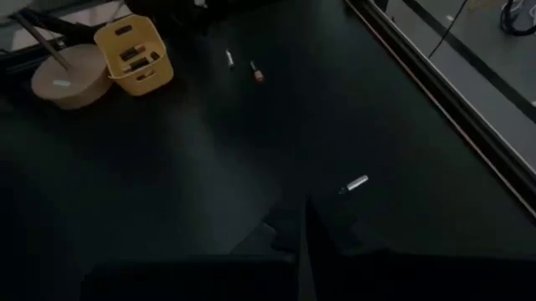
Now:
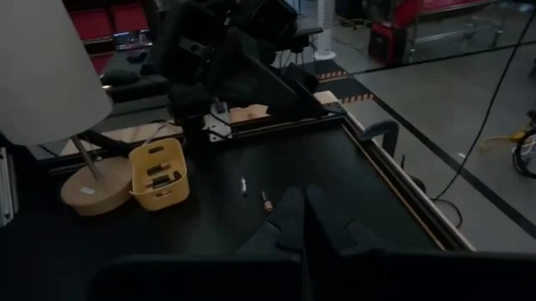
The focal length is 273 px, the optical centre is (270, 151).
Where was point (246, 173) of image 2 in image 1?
[230, 45]
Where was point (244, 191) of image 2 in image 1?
[231, 64]
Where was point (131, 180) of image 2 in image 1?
[106, 65]
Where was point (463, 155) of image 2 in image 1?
[451, 18]
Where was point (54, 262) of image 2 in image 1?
[56, 154]
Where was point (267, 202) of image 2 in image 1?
[257, 72]
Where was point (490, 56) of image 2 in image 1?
out of view
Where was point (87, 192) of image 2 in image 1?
[62, 85]
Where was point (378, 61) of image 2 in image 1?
out of view
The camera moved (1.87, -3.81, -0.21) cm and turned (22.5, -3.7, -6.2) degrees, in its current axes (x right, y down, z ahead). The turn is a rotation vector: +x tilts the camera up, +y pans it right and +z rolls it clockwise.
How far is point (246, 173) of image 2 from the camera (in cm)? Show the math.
Match in image 1: (230, 45)
Lens distortion: small
With the camera's turn undone = (230, 45) rotated by (-22.5, 3.7, 6.2) degrees = (255, 155)
Parallax in y = 155 − 173 = -18 px
Pixels from centre = 155 − 151 = 4 px
Depth = (focal length × move down − pixels from centre × move ahead) / parallax = (273 × (-3.81) − 4 × (-0.21)) / (-18) = (-1040.13 − (-0.84)) / (-18) = -1039.29 / (-18) = 57.7 cm
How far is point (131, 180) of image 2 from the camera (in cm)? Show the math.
Match in image 1: (106, 65)
Lens distortion: small
With the camera's turn undone = (106, 65) rotated by (-22.5, 3.7, 6.2) degrees = (141, 161)
Parallax in y = 161 − 180 = -19 px
Pixels from centre = 161 − 151 = 10 px
Depth = (focal length × move down − pixels from centre × move ahead) / parallax = (273 × (-3.81) − 10 × (-0.21)) / (-19) = (-1040.13 − (-2.1)) / (-19) = -1038.03 / (-19) = 54.6 cm
